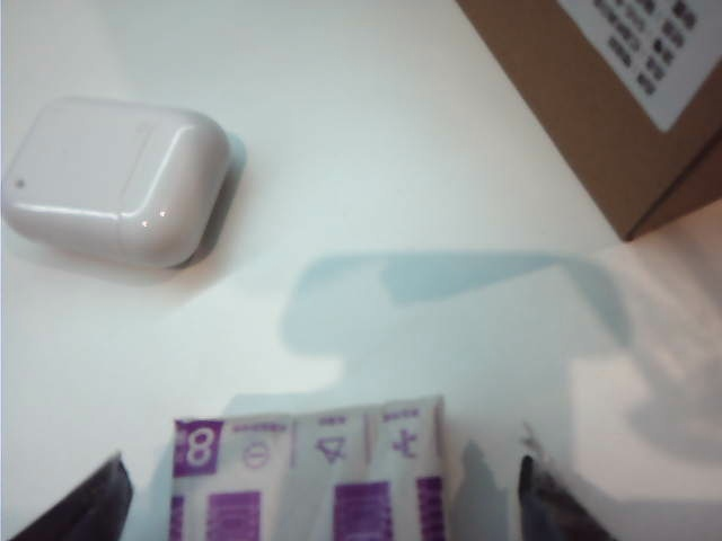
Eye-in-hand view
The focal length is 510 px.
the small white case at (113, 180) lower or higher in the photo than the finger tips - Higher.
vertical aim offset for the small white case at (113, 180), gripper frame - 1.5 inches up.
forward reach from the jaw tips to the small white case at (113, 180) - 2.1 inches.
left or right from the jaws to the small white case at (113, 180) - Left.
